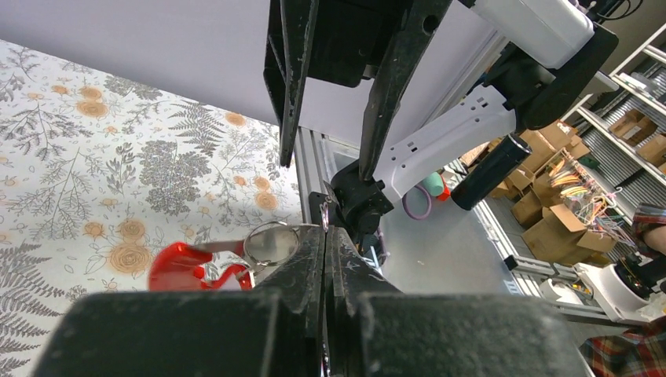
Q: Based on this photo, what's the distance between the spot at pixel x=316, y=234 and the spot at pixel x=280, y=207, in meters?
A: Best guess: 0.450 meters.
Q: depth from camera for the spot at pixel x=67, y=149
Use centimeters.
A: About 45.2 centimeters.
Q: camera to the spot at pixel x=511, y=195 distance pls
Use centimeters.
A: 322.1 centimeters.
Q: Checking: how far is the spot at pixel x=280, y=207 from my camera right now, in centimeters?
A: Approximately 56.9 centimeters.
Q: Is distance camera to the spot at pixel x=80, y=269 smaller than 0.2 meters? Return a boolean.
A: false
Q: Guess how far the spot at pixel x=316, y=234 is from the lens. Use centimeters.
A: Somewhere near 12.7 centimeters.
